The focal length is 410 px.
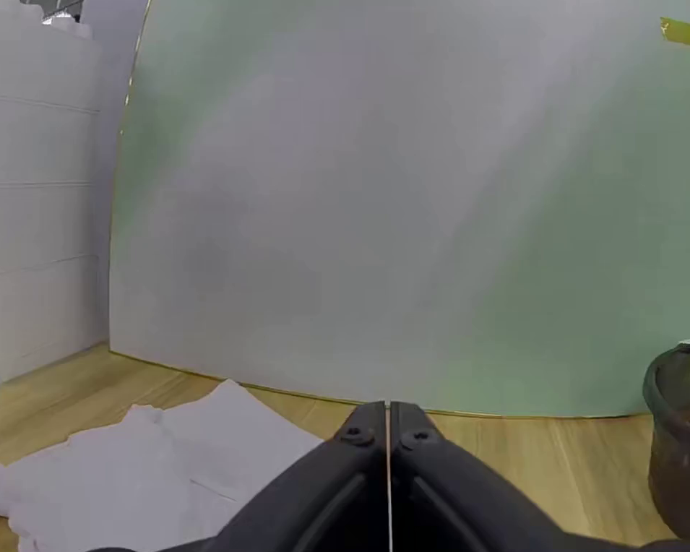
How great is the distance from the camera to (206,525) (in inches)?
14.72

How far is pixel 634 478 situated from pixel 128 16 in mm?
1160

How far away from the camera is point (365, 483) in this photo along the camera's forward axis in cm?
8.1

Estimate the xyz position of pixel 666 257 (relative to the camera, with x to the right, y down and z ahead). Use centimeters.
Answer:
(55.2, -1.7, 56.5)

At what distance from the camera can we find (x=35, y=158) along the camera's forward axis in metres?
0.688

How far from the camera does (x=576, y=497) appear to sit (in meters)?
0.397

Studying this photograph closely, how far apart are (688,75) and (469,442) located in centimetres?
78.2

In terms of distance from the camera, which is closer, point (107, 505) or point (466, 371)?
point (107, 505)

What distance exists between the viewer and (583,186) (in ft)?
1.892

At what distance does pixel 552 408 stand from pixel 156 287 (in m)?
0.703

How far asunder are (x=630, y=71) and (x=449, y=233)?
45.6 centimetres

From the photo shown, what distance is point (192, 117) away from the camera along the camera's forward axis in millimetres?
653

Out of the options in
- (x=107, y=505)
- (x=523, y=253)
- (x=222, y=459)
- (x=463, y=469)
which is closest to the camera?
(x=463, y=469)

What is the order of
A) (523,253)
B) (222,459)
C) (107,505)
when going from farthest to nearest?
1. (523,253)
2. (222,459)
3. (107,505)

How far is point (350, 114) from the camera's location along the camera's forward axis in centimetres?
61.9

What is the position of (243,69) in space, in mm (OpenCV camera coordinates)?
(-182, -349, 636)

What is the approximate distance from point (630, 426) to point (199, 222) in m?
0.775

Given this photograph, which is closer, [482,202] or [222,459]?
[222,459]

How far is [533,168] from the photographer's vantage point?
0.586 m

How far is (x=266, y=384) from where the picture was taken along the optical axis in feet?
2.199

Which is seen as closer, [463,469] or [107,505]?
[463,469]

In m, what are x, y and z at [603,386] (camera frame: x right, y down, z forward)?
(0.430, 0.200, 0.594)

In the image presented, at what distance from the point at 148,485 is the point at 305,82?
62.4cm
